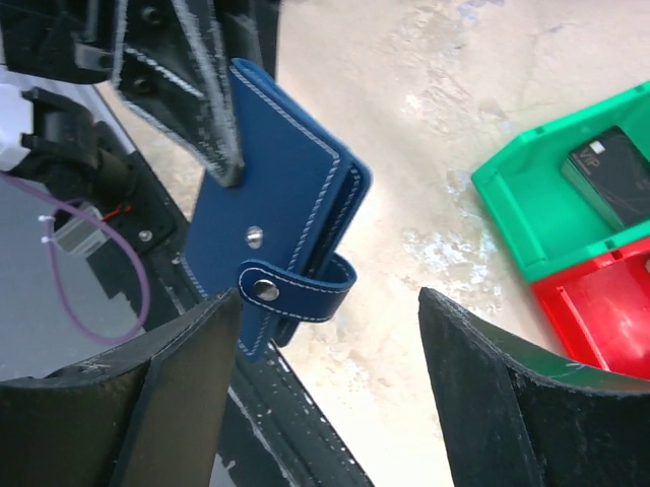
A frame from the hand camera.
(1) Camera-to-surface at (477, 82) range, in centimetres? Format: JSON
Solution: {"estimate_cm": 45.0}
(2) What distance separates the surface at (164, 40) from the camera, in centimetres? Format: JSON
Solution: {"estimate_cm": 16.7}
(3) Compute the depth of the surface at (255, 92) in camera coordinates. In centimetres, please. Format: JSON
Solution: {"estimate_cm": 14.3}
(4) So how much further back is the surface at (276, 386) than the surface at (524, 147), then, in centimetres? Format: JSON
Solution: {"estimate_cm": 6.1}
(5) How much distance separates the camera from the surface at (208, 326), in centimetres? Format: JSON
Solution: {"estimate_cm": 10.9}
